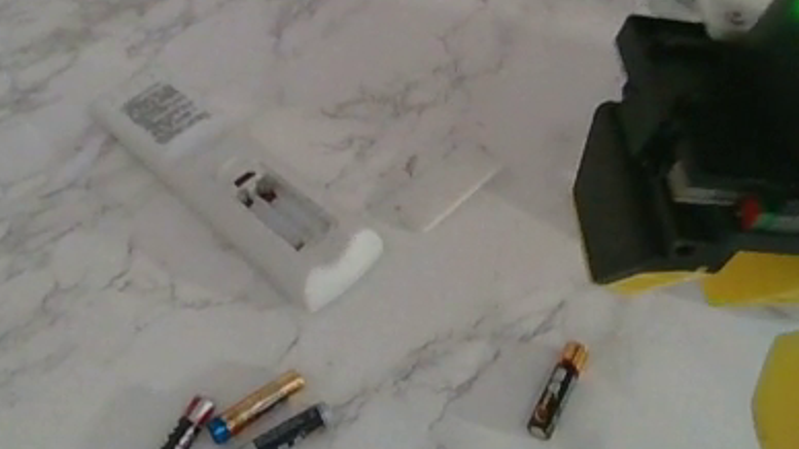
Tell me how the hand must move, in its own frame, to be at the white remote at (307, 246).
2.1 centimetres left, 15.8 centimetres down, 22.1 centimetres forward.

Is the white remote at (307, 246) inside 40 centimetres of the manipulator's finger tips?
Yes.

